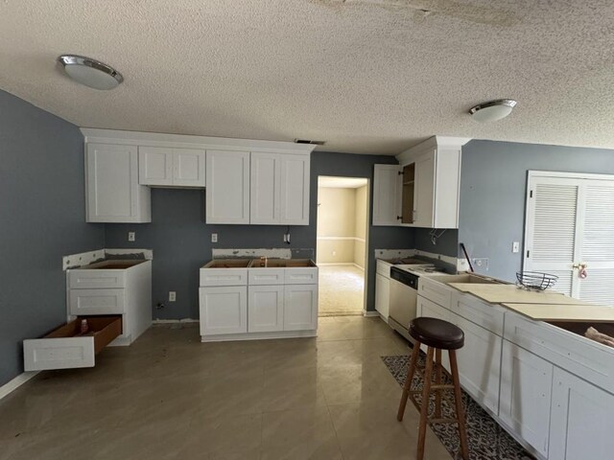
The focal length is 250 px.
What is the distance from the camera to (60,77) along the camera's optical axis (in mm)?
1761

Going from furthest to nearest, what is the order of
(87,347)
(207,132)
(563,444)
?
(207,132) → (87,347) → (563,444)

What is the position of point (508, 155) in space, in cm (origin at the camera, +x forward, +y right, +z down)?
(299, 242, -89)

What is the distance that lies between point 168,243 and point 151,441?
227 cm

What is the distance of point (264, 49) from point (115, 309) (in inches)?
116

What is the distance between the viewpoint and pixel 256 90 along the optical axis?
1.89 metres

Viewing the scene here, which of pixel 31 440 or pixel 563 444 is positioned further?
pixel 31 440

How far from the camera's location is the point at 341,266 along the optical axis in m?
7.72

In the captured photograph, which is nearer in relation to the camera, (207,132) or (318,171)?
(207,132)

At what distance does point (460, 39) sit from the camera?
4.25 ft

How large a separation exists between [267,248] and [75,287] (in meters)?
2.13

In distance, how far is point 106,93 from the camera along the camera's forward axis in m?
1.99

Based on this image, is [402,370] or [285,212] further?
[285,212]

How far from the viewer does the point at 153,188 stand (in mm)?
3309

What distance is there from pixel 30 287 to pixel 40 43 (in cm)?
201

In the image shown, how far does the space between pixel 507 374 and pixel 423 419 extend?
26.8 inches

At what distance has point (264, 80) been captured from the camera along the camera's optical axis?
1.75 m

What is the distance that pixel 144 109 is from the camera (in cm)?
229

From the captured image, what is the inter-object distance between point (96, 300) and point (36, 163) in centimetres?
144

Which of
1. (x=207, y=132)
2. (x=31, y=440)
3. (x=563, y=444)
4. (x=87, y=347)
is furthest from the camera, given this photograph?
(x=207, y=132)

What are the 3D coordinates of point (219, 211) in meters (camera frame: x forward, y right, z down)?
(3.16, -1.11, -0.24)

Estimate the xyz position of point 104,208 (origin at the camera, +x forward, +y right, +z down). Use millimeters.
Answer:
(2947, -2398, -255)

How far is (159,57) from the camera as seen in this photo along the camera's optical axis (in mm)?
1521
